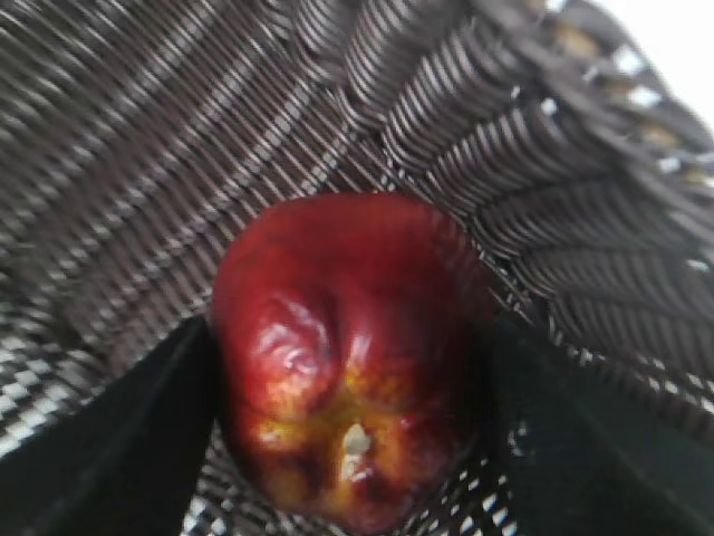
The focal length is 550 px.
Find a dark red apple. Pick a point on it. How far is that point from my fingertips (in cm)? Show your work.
Where the fingertips would meet: at (354, 362), depth ≈ 12.1 cm
Dark red apple: at (355, 312), depth ≈ 9.8 cm
Forward = object depth - fingertip depth = 9.8 - 12.1 = -2.3 cm
Right of the fingertips ≈ 0.0 cm
Down from the fingertips ≈ -1.4 cm
Distance = sqrt(forward^2 + right^2 + down^2) = sqrt((-2.3)^2 + 0.0^2 + (-1.4)^2) = 2.7 cm
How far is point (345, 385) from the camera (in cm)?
9.6
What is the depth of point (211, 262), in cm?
19.4
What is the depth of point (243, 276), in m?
0.108
